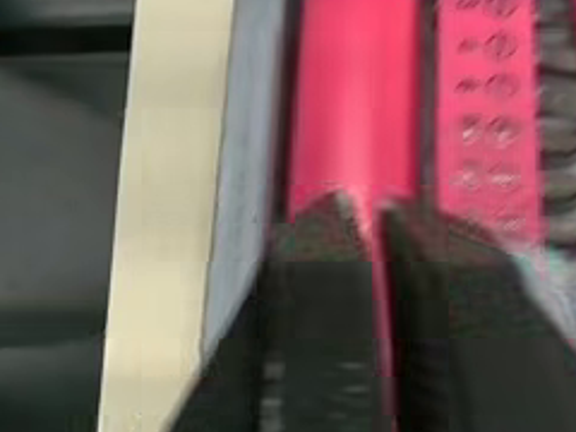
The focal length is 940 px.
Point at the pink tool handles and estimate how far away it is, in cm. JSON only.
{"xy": [358, 87], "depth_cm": 14.9}
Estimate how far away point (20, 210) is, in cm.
29.4
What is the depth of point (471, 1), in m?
0.16
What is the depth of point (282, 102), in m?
0.16
